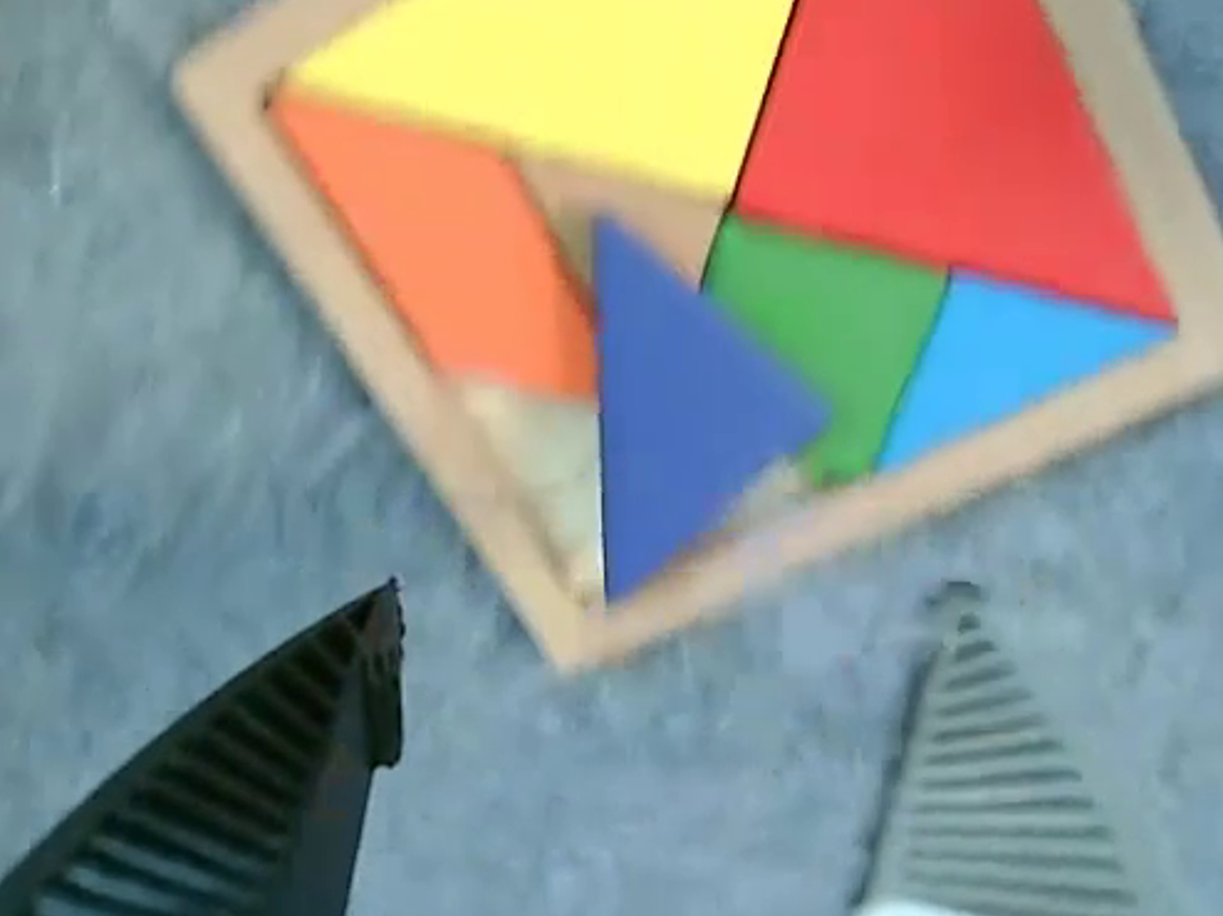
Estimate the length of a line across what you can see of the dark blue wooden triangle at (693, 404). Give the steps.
Physical size ≈ 3.4 cm
Endpoints: (600, 407), (820, 400)
Size in the image = sqrt((820 - 600)^2 + (407 - 400)^2) = 220 px
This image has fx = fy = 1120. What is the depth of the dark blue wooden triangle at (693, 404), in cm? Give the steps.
Depth = focal length * physical size / size in the image = 1120 * 3.4 / 220 = 17.3 cm
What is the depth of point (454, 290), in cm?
17.1
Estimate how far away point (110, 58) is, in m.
0.172
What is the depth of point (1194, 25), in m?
0.159
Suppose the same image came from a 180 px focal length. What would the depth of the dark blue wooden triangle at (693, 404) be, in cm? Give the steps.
Depth = focal length * physical size / size in the image = 180 * 3.4 / 220 = 2.8 cm
